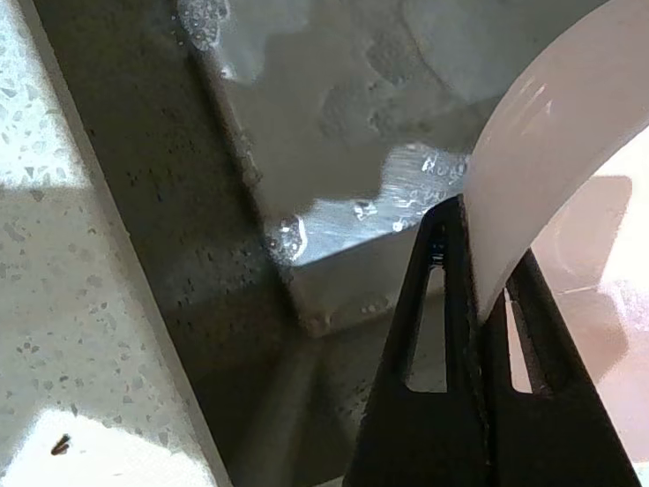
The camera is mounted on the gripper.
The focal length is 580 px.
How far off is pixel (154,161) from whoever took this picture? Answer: 27.1 centimeters.
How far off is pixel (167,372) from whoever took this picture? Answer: 20.8 centimeters.
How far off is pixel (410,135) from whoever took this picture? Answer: 41.2 centimeters.
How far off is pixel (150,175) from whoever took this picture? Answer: 25.7 centimeters.
